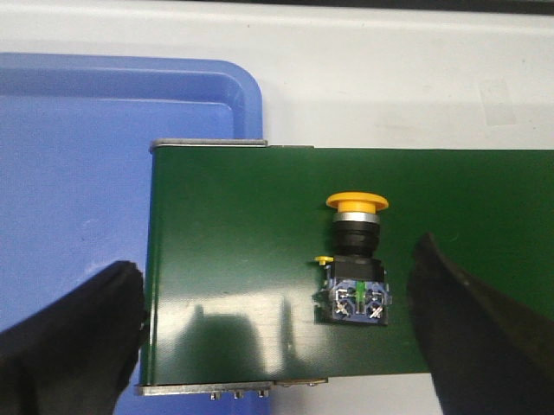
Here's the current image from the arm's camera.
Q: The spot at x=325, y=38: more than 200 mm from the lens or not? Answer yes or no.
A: yes
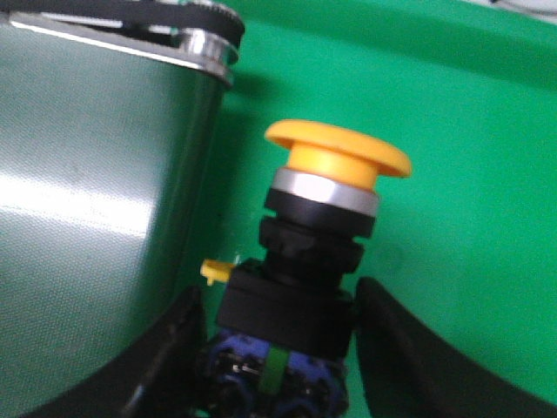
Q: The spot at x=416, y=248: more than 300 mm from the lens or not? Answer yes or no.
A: no
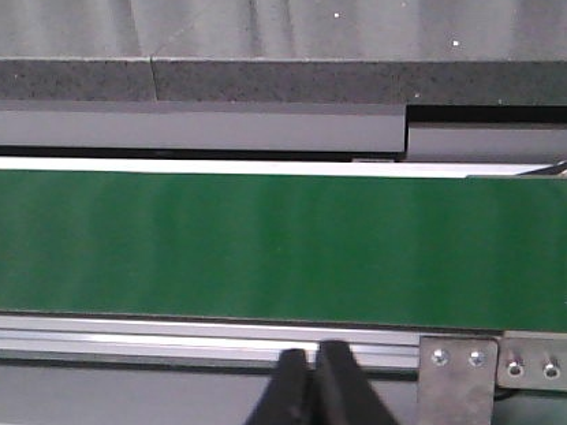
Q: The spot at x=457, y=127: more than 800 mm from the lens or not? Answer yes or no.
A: no
